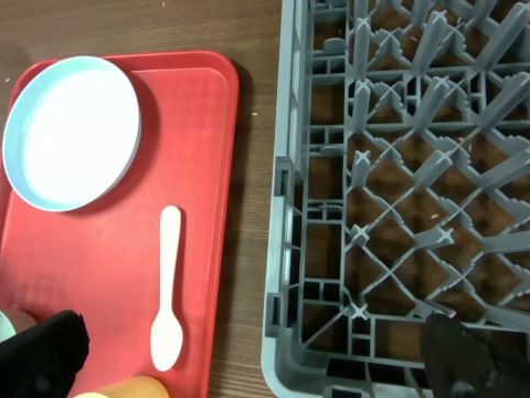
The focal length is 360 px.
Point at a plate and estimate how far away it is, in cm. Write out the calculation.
Pixel: (73, 132)
Endpoints: (35, 207), (108, 62)
Span in pixels = √((108 − 35)² + (207 − 62)²) = 162 px
Real span ≈ 18.5 cm
Distance from the camera = focal length × real span ÷ span in pixels = 360 × 18.5 ÷ 162 = 41.1 cm
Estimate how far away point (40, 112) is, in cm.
44.1
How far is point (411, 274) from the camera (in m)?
0.307
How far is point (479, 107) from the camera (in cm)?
31.0
